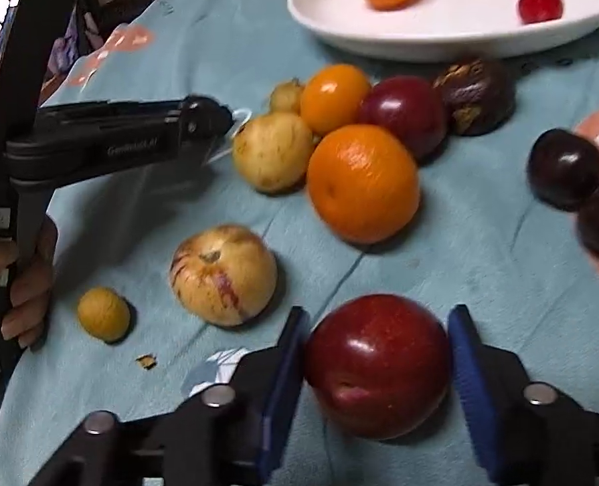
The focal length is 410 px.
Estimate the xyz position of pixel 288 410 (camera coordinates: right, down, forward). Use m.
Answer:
(-0.004, 0.039, 0.092)

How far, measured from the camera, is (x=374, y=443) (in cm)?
11.5

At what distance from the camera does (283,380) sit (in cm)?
9.1

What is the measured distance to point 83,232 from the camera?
0.796ft

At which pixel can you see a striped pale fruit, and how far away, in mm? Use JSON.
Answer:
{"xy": [225, 275], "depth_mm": 145}

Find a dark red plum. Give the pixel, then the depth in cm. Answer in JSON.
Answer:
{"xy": [404, 114], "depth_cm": 15.6}

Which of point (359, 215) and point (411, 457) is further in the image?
point (359, 215)

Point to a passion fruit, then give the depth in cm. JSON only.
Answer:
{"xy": [475, 94], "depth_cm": 16.2}

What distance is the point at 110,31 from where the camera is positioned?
164.8 cm

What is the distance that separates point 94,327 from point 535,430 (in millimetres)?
175

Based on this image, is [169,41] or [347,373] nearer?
[347,373]

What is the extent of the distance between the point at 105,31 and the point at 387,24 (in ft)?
6.428

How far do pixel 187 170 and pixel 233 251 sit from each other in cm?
10.8

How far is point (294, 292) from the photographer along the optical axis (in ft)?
0.524

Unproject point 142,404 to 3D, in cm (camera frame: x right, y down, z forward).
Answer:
(-6.6, 6.5, 15.1)

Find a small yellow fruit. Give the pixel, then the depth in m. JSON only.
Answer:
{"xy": [104, 313], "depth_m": 0.171}

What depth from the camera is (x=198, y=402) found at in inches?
3.20

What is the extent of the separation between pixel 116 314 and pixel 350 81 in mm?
153

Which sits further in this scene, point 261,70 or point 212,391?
point 261,70

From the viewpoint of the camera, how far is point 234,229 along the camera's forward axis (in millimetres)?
160

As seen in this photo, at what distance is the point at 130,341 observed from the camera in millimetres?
175
